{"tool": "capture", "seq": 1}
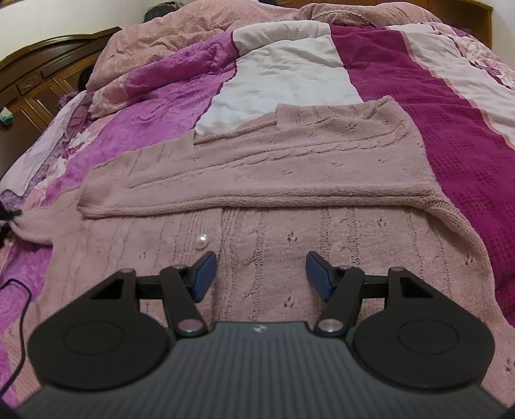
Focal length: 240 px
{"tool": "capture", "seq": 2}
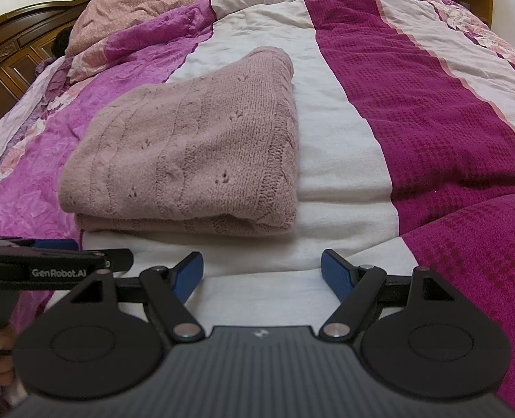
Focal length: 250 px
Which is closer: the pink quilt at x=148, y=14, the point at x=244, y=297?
The point at x=244, y=297
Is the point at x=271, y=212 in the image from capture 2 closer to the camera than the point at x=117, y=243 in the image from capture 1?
Yep
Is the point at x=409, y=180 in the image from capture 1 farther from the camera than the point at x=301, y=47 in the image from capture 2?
Nope
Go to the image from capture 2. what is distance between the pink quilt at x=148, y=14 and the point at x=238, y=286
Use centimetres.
104.7 centimeters
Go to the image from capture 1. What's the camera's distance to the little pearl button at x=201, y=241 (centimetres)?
19.0 centimeters
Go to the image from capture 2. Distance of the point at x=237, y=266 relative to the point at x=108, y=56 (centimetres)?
86.0 centimeters
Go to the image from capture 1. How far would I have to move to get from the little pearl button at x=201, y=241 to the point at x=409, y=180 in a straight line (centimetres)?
18.0 centimeters
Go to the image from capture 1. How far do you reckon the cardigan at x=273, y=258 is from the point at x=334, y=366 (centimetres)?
12.8 centimeters
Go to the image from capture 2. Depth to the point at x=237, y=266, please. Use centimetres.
16.8 centimeters
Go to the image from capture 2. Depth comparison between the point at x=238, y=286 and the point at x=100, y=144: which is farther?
The point at x=100, y=144
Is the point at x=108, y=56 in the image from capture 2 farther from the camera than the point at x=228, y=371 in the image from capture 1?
Yep
